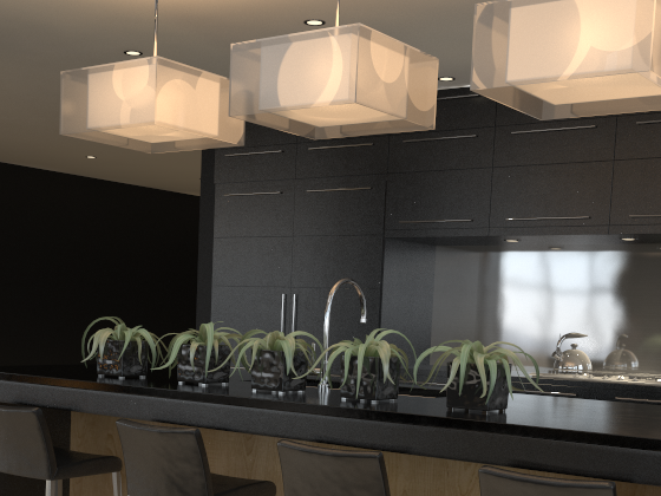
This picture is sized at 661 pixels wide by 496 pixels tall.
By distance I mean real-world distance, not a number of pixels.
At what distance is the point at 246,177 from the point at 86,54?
1716 mm

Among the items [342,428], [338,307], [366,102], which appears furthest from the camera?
[338,307]

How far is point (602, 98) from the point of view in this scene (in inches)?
140

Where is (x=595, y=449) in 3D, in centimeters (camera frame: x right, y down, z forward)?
(69, 52, 271)

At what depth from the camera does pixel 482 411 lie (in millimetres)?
3161

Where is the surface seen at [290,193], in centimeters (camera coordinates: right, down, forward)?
(-27, -36, 719)

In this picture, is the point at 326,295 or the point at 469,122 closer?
the point at 469,122

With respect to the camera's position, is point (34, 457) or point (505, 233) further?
point (505, 233)

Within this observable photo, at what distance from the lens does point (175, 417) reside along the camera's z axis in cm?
353

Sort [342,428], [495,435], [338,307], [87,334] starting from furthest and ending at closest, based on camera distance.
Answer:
[87,334]
[338,307]
[342,428]
[495,435]

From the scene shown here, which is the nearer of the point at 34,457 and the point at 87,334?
the point at 34,457

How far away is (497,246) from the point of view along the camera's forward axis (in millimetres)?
7067

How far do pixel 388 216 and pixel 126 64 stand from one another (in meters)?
2.86

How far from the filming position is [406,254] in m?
6.99

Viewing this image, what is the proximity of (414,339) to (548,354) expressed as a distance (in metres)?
0.88

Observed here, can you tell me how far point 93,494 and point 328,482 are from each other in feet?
6.14

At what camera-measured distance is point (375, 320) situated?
6736 mm

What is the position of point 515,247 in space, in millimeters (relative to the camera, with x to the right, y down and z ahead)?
(1202, 7, 7000)

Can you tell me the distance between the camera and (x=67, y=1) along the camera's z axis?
500 cm

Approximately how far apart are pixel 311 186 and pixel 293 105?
339 cm

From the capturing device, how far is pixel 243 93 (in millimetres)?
3843

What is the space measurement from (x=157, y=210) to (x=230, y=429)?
9.10 meters

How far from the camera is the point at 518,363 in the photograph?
318 cm
